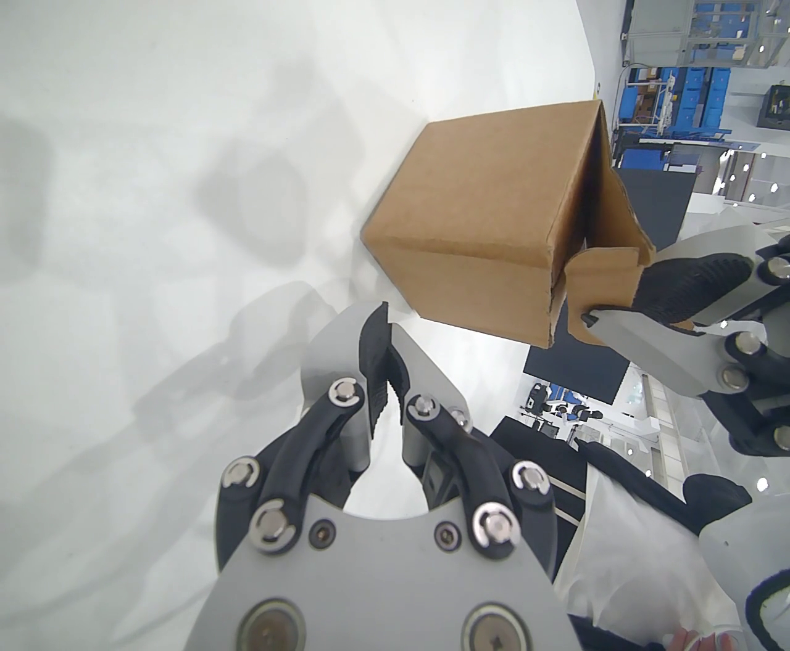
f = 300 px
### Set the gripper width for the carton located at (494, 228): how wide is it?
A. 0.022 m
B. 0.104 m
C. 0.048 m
B.

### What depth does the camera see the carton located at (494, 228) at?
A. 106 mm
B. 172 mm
A.

